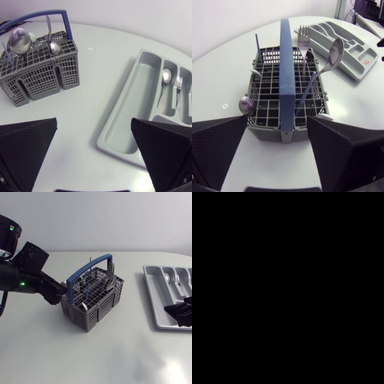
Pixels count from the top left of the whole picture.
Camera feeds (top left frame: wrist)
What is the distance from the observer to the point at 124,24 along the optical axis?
0.585m

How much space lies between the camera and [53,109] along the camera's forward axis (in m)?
0.308

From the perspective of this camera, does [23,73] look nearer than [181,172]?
No

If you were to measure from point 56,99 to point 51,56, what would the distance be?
0.411 feet

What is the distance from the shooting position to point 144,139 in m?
0.079

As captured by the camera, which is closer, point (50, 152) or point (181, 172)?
point (181, 172)

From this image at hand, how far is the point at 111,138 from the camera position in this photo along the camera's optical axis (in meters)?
0.263

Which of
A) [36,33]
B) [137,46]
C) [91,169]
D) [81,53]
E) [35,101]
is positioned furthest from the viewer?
[36,33]

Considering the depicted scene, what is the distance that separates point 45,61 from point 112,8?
538 millimetres

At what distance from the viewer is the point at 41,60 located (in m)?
0.253

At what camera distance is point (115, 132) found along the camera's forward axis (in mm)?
274

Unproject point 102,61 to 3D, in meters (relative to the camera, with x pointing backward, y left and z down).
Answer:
(-0.434, -0.025, -0.128)

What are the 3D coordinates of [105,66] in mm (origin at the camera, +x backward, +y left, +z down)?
(-414, -34, -101)

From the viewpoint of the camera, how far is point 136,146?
23.2 centimetres

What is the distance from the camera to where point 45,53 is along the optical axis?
262mm

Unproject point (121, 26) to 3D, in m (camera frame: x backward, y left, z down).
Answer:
(-0.603, -0.147, -0.398)

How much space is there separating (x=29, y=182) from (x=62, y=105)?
0.893 ft

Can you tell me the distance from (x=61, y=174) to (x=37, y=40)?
1.163ft

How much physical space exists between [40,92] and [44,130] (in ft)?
0.848

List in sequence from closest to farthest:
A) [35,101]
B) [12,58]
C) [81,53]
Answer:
1. [12,58]
2. [35,101]
3. [81,53]

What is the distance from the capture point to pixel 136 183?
20.1cm

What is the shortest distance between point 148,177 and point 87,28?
0.722 meters
